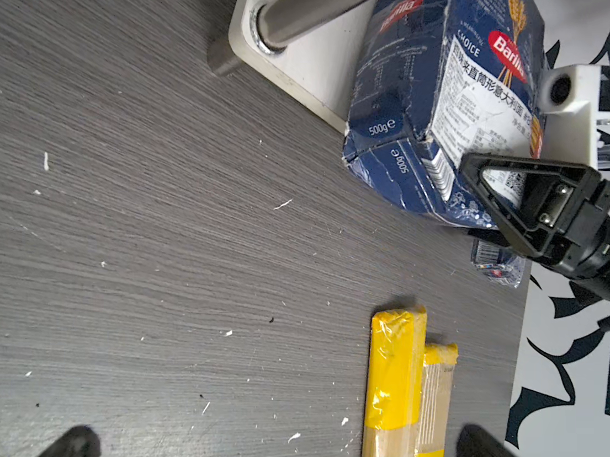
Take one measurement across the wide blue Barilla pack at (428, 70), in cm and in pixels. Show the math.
Physical span ≈ 14.1 cm
Opposite edges: (359, 58), (536, 89)
Span in the image = √((536 − 359)² + (89 − 58)²) = 180 px
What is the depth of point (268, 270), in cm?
33.4
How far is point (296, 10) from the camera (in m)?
0.21
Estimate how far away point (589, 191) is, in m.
0.25
